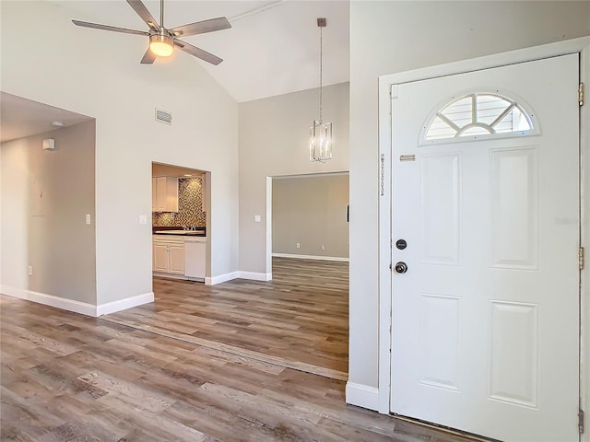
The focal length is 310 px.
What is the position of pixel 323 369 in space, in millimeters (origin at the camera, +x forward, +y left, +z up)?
(2516, -231, -1221)

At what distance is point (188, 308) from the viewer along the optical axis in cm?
425

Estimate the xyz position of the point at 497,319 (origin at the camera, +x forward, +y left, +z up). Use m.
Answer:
(1.70, -1.12, -0.54)

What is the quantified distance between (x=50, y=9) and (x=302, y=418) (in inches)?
184

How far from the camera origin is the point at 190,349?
290 cm

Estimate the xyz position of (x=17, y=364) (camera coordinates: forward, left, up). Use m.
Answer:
(2.61, 2.35, -1.22)

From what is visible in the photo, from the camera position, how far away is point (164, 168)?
20.3ft

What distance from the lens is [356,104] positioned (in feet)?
6.66

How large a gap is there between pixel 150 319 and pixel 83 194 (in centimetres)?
181

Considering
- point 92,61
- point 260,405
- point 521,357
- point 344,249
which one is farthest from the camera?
point 344,249

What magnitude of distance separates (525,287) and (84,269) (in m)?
4.57

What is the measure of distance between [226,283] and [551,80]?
5357mm

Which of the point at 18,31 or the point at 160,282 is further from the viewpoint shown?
the point at 160,282

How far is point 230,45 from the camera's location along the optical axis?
192 inches

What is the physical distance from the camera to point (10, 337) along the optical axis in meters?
3.18

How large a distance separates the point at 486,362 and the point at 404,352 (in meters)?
0.44

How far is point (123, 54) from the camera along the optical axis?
4.07 m

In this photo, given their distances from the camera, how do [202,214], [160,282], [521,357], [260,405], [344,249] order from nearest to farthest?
[521,357], [260,405], [160,282], [202,214], [344,249]

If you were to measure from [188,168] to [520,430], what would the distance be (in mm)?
5088

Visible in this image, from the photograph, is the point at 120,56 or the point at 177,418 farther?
the point at 120,56

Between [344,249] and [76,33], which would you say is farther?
[344,249]

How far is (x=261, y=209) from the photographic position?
6.07m

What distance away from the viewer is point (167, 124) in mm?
4723
